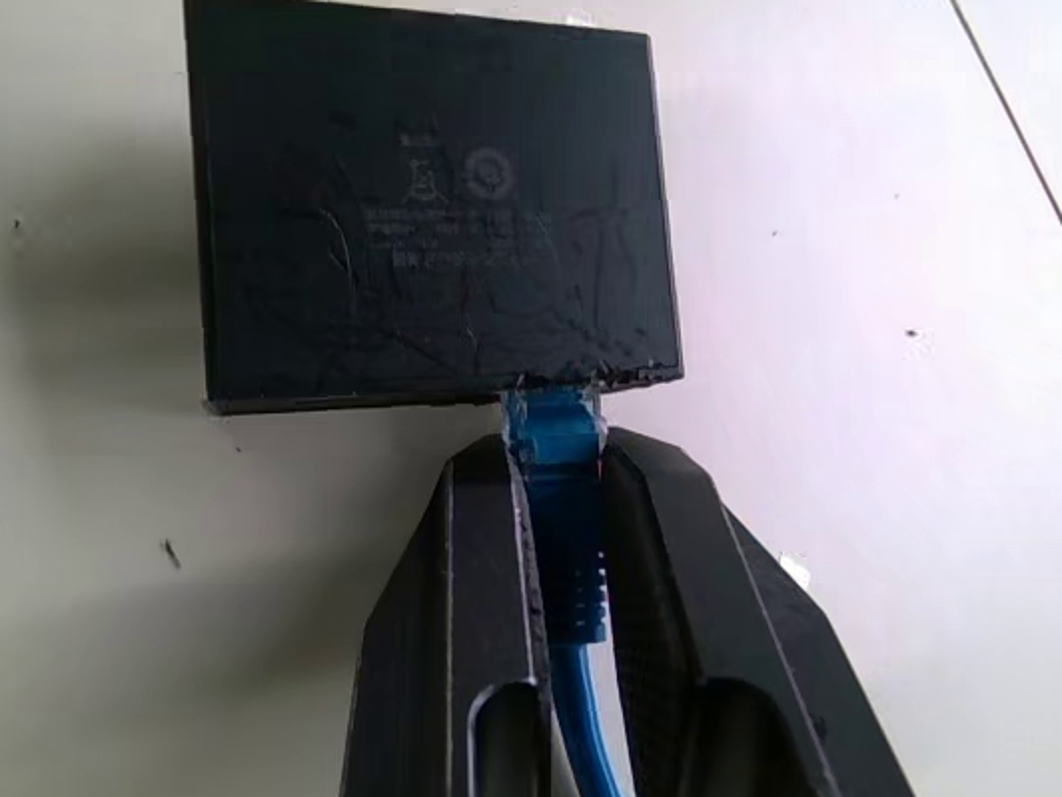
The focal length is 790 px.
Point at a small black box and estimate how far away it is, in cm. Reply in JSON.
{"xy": [436, 222], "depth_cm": 8.8}
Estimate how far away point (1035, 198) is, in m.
0.161
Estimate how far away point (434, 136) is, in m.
0.088
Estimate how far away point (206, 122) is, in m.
0.084
